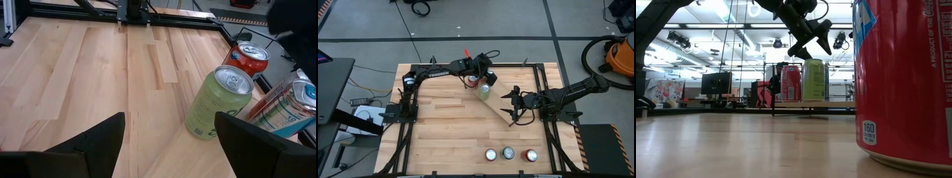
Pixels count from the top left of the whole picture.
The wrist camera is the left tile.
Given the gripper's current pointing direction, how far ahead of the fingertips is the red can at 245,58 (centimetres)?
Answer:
Approx. 17.0 cm.
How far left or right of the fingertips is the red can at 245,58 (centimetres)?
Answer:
13.6 cm right.
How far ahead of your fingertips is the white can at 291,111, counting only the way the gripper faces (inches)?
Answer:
Approx. 3.2 in.
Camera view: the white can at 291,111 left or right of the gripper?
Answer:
Right.
